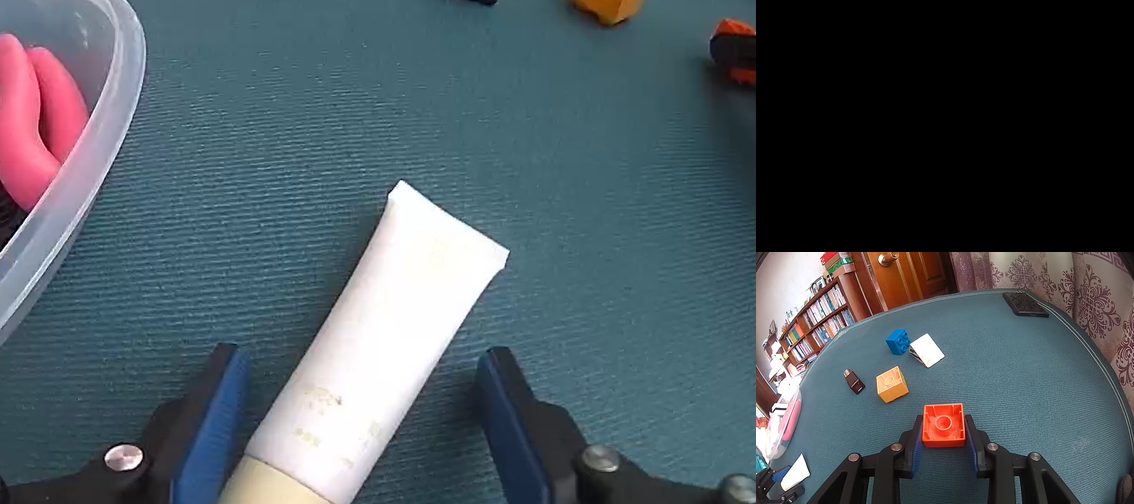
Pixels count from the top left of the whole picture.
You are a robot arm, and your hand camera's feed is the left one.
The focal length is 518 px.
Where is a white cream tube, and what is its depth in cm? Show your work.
Position in the image: (373, 367)
Edge pixels: (308, 349), (407, 412)
Span in the image = sqrt((407 - 308)**2 + (412 - 349)**2) = 117 px
True span ~ 2.6 cm
Depth = focal length * true span / span in the image = 518 * 2.6 / 117 = 11.5 cm
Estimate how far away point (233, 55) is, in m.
0.199
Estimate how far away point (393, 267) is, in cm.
12.6
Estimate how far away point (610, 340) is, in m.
0.131
